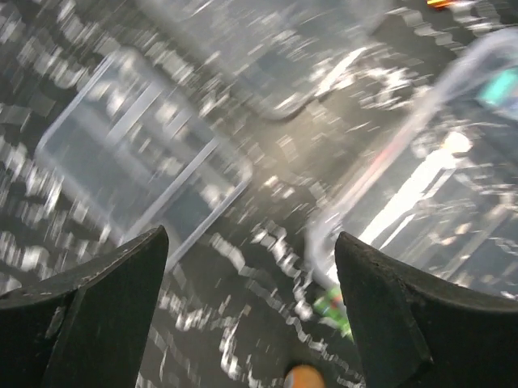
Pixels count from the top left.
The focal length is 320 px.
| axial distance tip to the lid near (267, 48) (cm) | 27 |
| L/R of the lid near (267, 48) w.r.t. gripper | right |
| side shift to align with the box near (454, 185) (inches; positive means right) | +8 |
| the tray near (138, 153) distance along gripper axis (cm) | 19 |
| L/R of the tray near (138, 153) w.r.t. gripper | left |
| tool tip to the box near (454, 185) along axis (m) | 0.14 |
